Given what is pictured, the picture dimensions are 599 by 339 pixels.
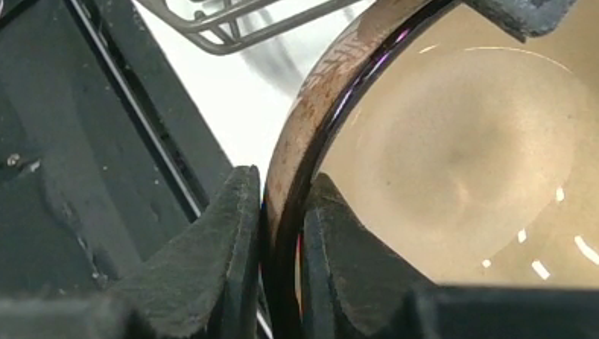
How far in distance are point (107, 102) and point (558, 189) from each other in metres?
0.28

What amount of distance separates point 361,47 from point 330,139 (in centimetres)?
1.7

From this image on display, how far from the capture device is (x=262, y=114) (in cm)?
36.3

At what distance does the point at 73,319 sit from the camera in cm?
3.4

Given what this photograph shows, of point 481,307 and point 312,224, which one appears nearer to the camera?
point 481,307

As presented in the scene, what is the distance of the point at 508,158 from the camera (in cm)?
18.3

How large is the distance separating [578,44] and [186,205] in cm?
24.9

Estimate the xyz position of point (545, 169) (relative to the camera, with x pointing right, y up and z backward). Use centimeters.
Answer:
(6.8, 0.0, -18.3)

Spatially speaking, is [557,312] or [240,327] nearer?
[557,312]

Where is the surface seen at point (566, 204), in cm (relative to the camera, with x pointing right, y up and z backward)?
(7.3, -0.9, -18.3)

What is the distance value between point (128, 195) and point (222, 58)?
0.09 metres

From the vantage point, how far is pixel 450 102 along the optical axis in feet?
0.57

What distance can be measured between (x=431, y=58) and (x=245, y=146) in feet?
0.68

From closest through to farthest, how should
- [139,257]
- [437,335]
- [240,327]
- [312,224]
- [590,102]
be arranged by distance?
[437,335], [240,327], [312,224], [590,102], [139,257]

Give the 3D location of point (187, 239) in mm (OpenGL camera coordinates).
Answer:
(-17, -10, -101)

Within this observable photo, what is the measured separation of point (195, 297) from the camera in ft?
0.26

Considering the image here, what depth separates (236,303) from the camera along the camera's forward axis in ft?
0.27

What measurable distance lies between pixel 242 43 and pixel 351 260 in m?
0.23

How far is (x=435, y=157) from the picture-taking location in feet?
0.59

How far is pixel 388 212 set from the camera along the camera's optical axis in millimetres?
174

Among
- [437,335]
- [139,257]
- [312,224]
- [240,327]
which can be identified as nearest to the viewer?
[437,335]

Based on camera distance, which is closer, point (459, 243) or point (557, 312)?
point (557, 312)

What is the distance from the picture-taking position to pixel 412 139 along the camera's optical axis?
17.5 cm
